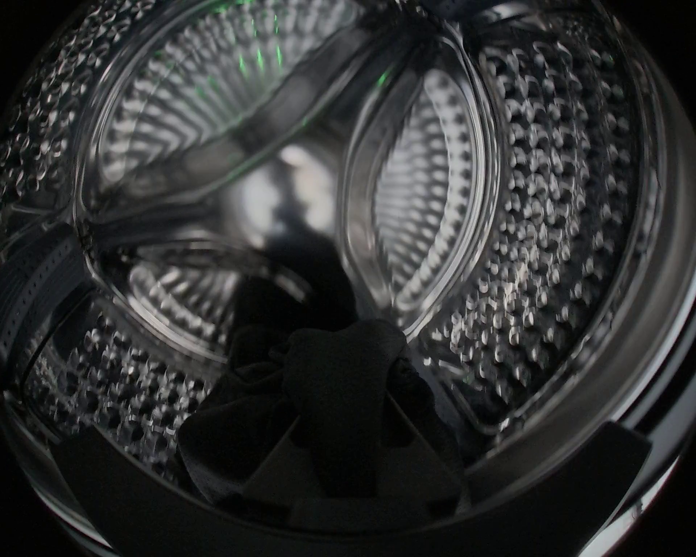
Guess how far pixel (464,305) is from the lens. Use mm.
It's about 242 mm away.
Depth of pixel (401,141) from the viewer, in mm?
That's 133 mm.
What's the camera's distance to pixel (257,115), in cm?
Roughly 9.1 cm from the viewpoint.
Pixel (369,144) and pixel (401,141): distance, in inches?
Around 1.3 in.
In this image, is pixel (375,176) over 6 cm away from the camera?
Yes
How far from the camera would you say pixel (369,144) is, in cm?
It's about 12.3 cm away.
